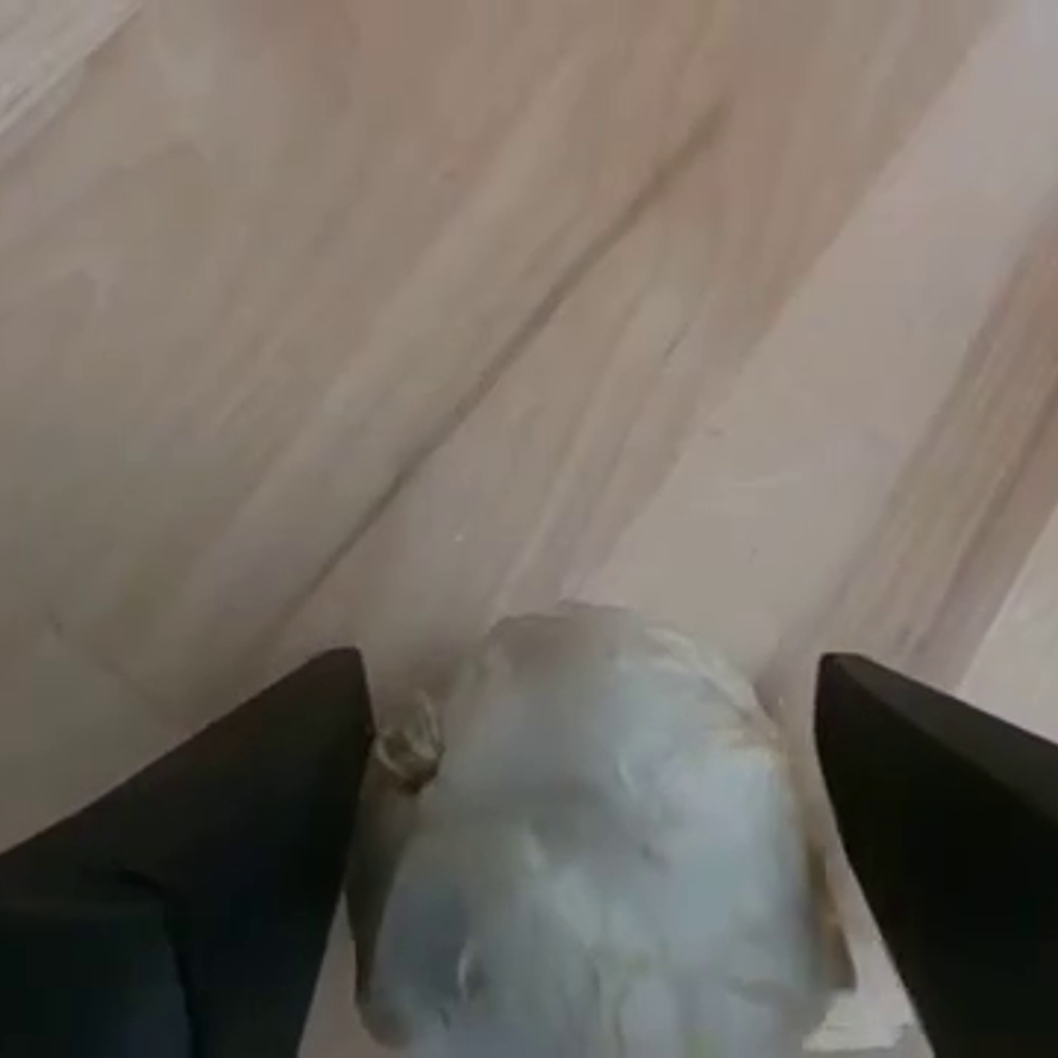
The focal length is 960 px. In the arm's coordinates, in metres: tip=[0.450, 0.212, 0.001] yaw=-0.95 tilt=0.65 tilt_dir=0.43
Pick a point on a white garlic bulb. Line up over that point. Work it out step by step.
White garlic bulb: at (586, 824)
Where the gripper would land: (593, 695)
Error right in the image ≈ -0.009 m
Error up in the image ≈ -0.013 m
Image right, in the arm's axes = (cos(yaw), sin(yaw)) = (cos(-0.95), sin(-0.95)) = (0.582, -0.813)
Image up, in the arm's axes = (-sin(yaw), cos(yaw)) = (0.813, 0.582)
Move = error right * image right + error up * image up = -0.009 * (0.582, -0.813) + (-0.013) * (0.813, 0.582) = (-0.016, 0.000) m
Goal = tip + move = (0.450, 0.212) + (-0.016, 0.000) = (0.434, 0.212) m
Length of the move = sqrt((-0.016)^2 + 0.000^2) = 0.016 m
Already lined up (within 0.02 m)? 0.016 < 0.02, so yes
